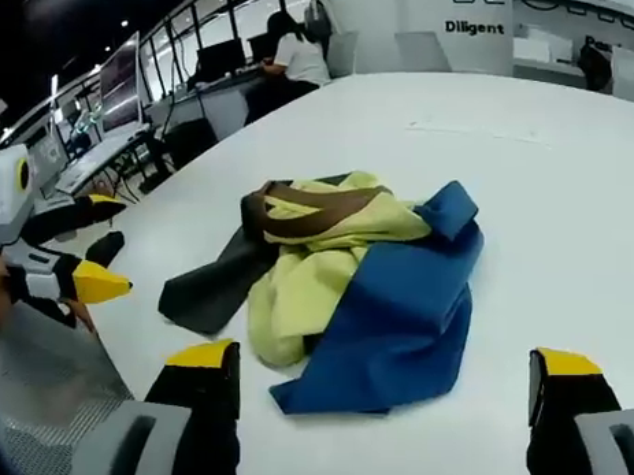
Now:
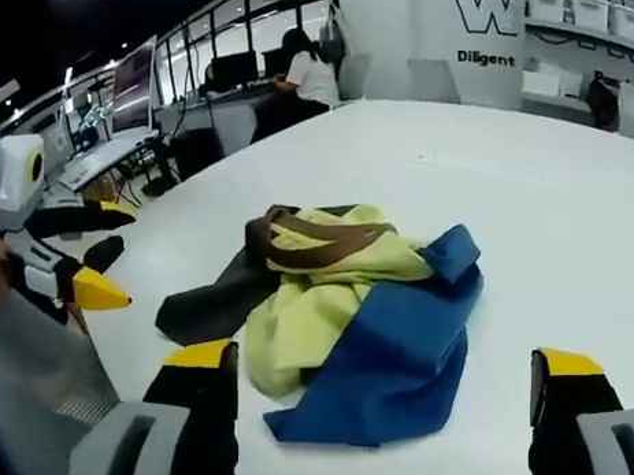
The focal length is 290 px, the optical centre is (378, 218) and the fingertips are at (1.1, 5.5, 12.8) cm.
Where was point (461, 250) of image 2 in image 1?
[458, 206]
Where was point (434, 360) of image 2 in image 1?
[438, 319]
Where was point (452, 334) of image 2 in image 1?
[455, 291]
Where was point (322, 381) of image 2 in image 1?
[325, 348]
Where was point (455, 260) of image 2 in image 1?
[452, 216]
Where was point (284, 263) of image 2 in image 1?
[281, 234]
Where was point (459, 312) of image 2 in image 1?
[460, 269]
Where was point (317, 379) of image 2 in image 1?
[319, 347]
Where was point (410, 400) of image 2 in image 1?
[416, 360]
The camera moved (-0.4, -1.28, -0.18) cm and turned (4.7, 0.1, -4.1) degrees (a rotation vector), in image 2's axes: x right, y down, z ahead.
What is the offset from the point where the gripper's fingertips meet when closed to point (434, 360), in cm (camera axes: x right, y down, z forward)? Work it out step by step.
Same point in image 1: (438, 319)
Lens distortion: too large to triangulate
Estimated depth ≈ 18.1 cm
Right of the camera ≈ 3.9 cm
Down from the camera ≈ 9.9 cm
Offset = (right, down, depth) − fingertips = (3.9, 9.9, 18.1) − (1.1, 5.5, 12.8) = (2.8, 4.4, 5.3) cm
Between the fingers? no
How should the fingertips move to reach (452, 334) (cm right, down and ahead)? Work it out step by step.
Same point in image 1: (455, 291)
Lens distortion: too large to triangulate
Estimated depth ≈ 19.4 cm
Right of the camera ≈ 5.4 cm
Down from the camera ≈ 8.5 cm
Offset = (right, down, depth) − fingertips = (5.4, 8.5, 19.4) − (1.1, 5.5, 12.8) = (4.3, 3.0, 6.6) cm
Between the fingers? no
